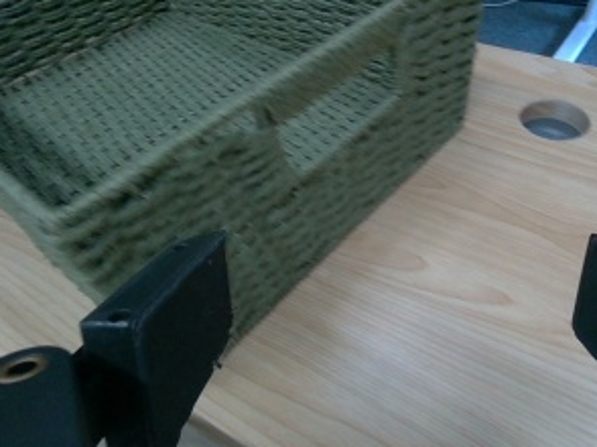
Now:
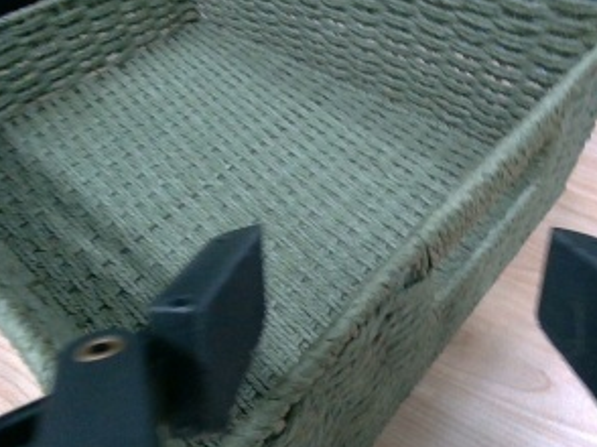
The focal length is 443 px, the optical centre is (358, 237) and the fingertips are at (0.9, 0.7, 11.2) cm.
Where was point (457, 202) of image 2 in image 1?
[288, 72]
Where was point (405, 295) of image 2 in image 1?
[249, 137]
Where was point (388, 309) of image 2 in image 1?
[234, 142]
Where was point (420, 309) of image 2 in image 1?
[269, 156]
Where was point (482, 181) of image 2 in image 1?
[310, 60]
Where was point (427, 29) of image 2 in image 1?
out of view
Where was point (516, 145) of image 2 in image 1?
[343, 40]
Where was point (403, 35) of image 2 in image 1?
[325, 3]
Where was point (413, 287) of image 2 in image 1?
[257, 132]
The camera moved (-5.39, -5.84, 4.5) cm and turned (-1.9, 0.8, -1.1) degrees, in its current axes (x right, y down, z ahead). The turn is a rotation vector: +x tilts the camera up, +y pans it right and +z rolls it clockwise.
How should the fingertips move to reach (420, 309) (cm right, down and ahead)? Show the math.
In image 1: (269, 156)
Lens distortion: small
With the camera's turn undone = (269, 156) rotated by (1.9, -0.8, 1.1) degrees = (264, 139)
Disparity in y = 139 - 309 = -170 px
Pixels from centre = 139 - 237 = -98 px
Depth = (focal length · move down - pixels from centre · move ahead) / disparity = (443 · (-5.84) - (-98) · 4.5) / (-170) = (-2587.12 - (-441)) / (-170) = -2146.12 / (-170) = 12.6 cm
Right of the camera = (x - centre x) · depth / focal length = (420 - 358) · 12.6 / 443 = 1.8 cm
Down from the camera = (y - centre y) · depth / focal length = (309 - 237) · 12.6 / 443 = 2.0 cm
From the fingertips = (right, down, depth) - fingertips = (1.8, 2.0, 12.6) - (0.9, 0.7, 11.2) = (0.9, 1.3, 1.4) cm
Is that point where the fingertips would close? maybe
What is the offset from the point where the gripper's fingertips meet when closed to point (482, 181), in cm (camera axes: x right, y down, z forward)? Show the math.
In image 1: (310, 60)
Lens distortion: small
With the camera's turn undone = (310, 60) rotated by (1.9, -0.8, 1.1) degrees = (307, 41)
Disparity in x = 307 - 482 = -175 px
Pixels from centre = 307 - 358 = -51 px
Depth = (focal length · move right - pixels from centre · move ahead) / disparity = (443 · (-5.39) - (-51) · 4.5) / (-175) = (-2387.77 - (-229.5)) / (-175) = -2158.27 / (-175) = 12.3 cm
Right of the camera = (x - centre x) · depth / focal length = (482 - 358) · 12.3 / 443 = 3.4 cm
Down from the camera = (y - centre y) · depth / focal length = (181 - 237) · 12.3 / 443 = -1.6 cm
From the fingertips = (right, down, depth) - fingertips = (3.4, -1.6, 12.3) - (0.9, 0.7, 11.2) = (2.5, -2.3, 1.1) cm
Is that point where the fingertips would close? no
